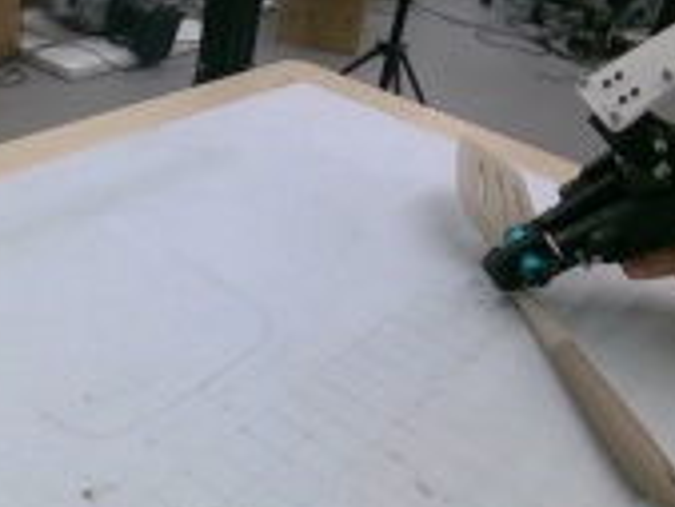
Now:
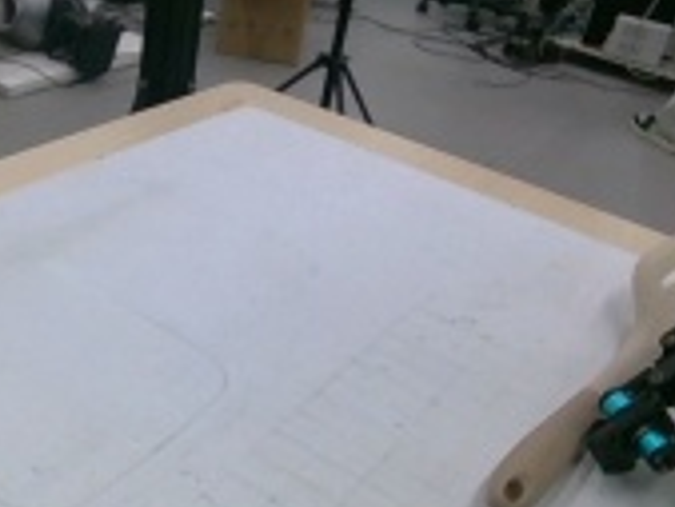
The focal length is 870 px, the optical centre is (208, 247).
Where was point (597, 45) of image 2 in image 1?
hidden
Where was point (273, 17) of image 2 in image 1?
[333, 7]
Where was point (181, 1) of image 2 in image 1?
out of view
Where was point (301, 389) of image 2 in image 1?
[340, 340]
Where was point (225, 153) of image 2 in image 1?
[278, 125]
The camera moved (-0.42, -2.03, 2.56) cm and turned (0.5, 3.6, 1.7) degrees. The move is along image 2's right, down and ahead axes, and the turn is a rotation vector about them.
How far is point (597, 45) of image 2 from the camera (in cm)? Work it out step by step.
In image 1: hidden, so can't triangulate
Depth: about 349.3 cm
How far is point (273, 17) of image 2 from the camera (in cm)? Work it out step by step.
In image 1: (333, 7)
Lens distortion: small
Without the rotation = (333, 7) rotated by (-0.5, -3.6, -1.7) degrees = (270, 14)
Shift in x = 270 - 273 = -3 px, too small to triangulate
Depth: about 291.3 cm
